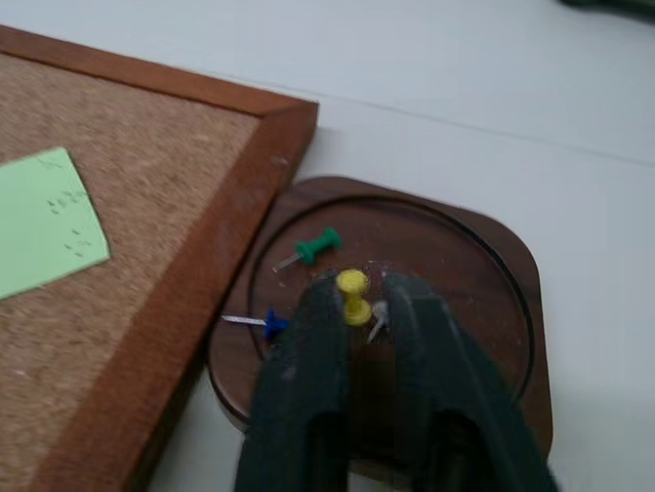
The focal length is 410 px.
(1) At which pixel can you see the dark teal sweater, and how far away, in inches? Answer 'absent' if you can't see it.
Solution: absent
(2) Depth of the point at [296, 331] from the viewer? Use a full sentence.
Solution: The point at [296, 331] is at a depth of 3.0 inches.
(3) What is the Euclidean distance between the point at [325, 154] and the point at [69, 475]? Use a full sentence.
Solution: The estimated distance from the point at [69, 475] to the point at [325, 154] is 5.3 inches.
